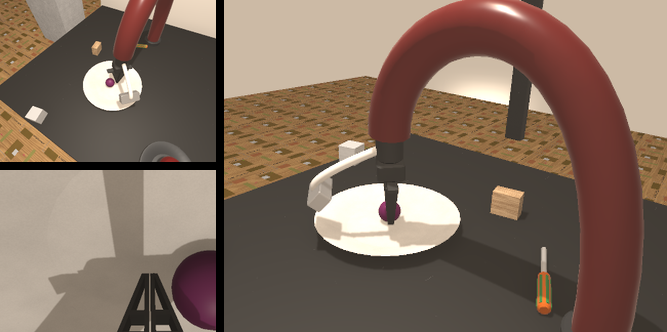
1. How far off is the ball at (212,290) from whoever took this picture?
~90 mm
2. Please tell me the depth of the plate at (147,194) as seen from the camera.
~88 mm
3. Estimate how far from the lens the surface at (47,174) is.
~82 mm
